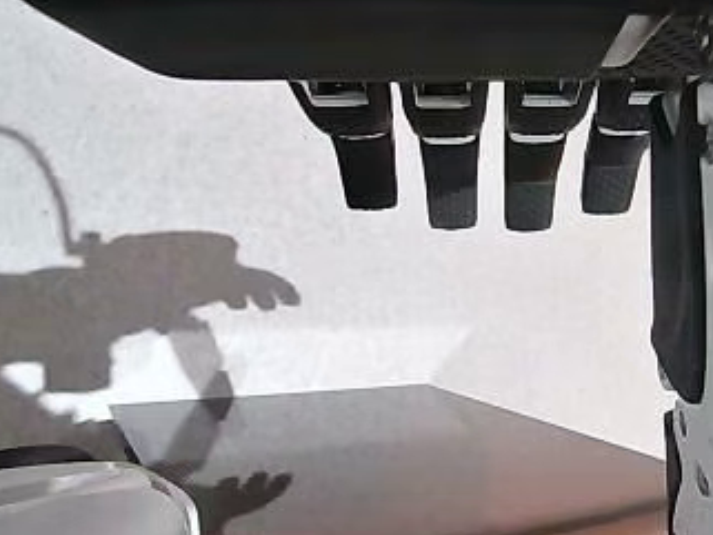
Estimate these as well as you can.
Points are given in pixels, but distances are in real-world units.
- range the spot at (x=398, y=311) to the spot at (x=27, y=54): 29 centimeters
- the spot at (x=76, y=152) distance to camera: 50 centimeters
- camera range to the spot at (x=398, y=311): 55 centimeters
